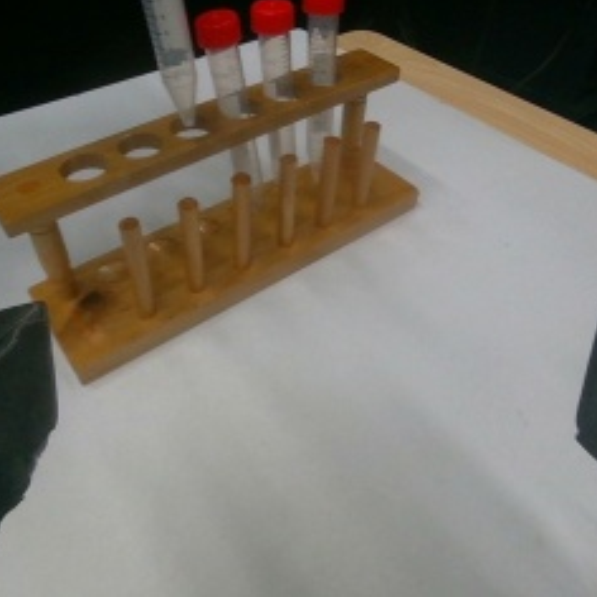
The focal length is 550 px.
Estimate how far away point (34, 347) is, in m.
0.080
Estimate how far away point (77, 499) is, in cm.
23.4
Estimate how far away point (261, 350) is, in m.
0.290
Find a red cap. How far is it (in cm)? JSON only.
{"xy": [218, 26], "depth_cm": 25.4}
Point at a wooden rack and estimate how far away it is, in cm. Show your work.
Location: (125, 299)
Endpoints: (48, 276), (372, 122)
Size in the image = √((372 - 48)² + (276 - 122)²) = 359 px
True size ≈ 19.3 cm
Depth = focal length × true size / size in the image = 550 × 19.3 / 359 = 29.6 cm
